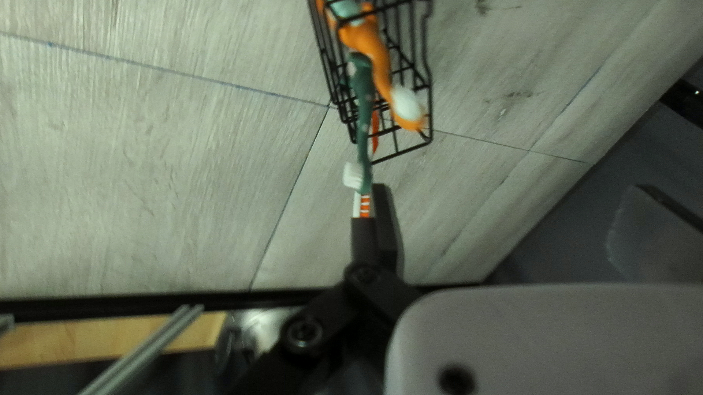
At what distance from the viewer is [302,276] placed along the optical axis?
0.576 m

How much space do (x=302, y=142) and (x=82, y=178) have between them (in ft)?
0.662

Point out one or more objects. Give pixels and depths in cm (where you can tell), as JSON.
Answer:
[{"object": "green toothbrush", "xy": [364, 110], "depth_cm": 24.8}, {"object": "orange toothbrush", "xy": [377, 59]}, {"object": "black wire basket", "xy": [401, 152]}]

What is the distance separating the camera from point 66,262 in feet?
1.370

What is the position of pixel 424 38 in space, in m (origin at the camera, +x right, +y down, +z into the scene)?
(0.071, -0.143, 0.363)

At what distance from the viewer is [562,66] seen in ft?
1.452

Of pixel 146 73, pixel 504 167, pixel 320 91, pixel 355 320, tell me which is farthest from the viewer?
pixel 504 167

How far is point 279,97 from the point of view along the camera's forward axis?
0.359m

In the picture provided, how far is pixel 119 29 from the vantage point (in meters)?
0.281

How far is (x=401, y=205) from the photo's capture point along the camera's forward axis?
0.530 meters

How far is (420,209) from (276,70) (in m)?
0.296

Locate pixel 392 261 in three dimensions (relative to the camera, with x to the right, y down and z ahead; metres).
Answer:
(0.013, 0.019, 0.113)

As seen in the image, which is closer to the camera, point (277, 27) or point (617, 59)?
point (277, 27)

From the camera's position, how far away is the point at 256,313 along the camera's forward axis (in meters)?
0.597

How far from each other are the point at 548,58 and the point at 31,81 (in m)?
0.472

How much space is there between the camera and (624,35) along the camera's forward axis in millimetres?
437

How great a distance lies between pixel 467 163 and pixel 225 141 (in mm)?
304
